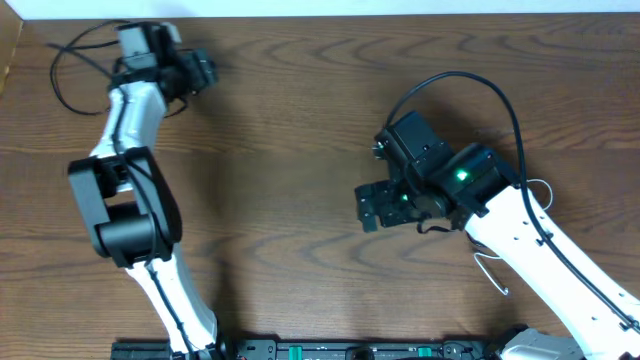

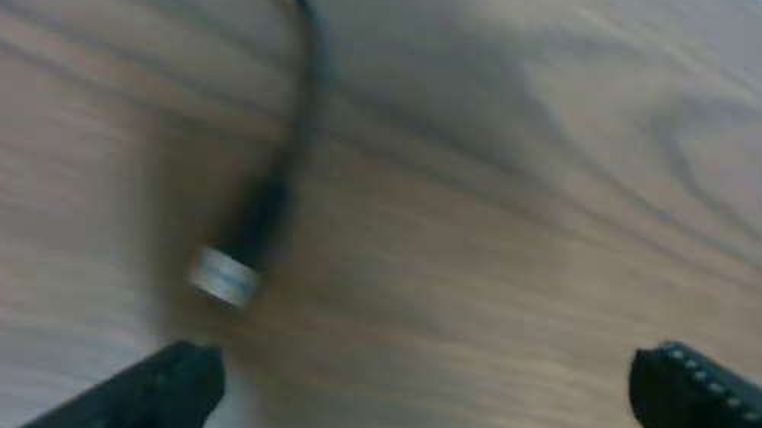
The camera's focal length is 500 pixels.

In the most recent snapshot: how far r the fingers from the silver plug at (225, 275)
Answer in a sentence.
From the end effector fingertips to the silver plug at (225, 275) it is 9.0 cm.
